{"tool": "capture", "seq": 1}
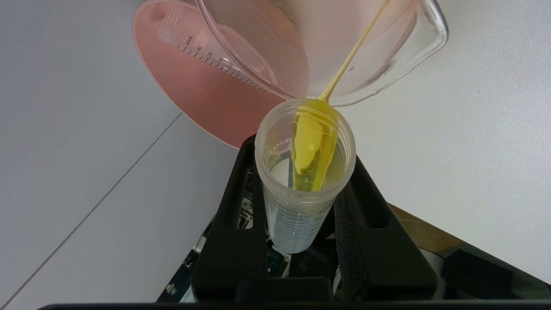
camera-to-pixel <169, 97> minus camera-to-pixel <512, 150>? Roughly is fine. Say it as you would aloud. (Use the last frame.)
fifty-seven millimetres
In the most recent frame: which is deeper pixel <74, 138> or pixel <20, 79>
pixel <74, 138>
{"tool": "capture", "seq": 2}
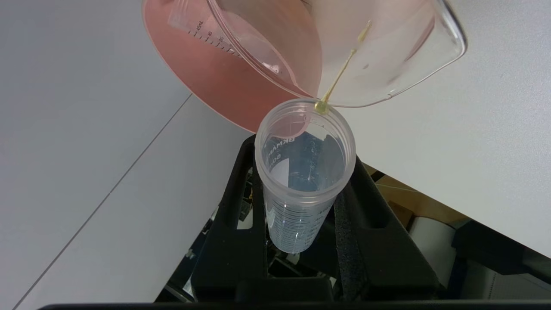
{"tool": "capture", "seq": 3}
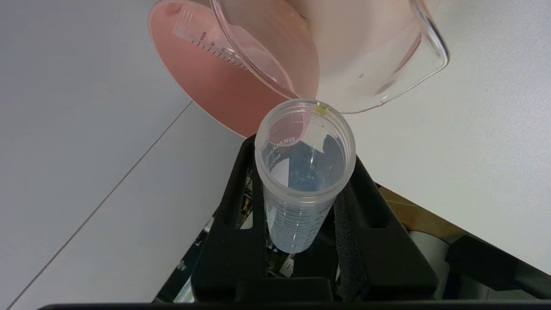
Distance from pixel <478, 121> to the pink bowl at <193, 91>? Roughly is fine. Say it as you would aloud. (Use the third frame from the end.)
two hundred forty-seven millimetres
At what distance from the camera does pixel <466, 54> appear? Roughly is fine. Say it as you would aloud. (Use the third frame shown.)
one hundred eighty millimetres
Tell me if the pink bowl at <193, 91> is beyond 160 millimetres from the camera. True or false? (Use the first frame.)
true
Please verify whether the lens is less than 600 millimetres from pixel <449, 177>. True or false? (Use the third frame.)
true
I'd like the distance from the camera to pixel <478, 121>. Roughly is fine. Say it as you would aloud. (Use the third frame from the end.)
two hundred seven millimetres
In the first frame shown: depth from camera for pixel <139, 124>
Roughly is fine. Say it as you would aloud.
three hundred sixty-three millimetres
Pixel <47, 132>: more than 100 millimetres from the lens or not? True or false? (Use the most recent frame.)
true
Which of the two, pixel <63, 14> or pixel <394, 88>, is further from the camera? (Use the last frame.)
pixel <63, 14>
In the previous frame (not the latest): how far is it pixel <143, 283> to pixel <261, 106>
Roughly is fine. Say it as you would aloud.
five hundred thirty-eight millimetres
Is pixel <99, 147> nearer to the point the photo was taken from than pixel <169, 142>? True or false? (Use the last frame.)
true
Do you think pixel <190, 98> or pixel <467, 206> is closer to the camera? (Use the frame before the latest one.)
pixel <467, 206>
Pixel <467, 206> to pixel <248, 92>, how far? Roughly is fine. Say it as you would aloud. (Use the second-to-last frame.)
two hundred eighty-nine millimetres
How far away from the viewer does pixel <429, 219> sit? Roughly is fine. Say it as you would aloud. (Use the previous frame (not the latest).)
two thousand fifty-five millimetres
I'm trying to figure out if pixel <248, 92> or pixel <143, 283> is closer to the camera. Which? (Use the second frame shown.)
pixel <248, 92>
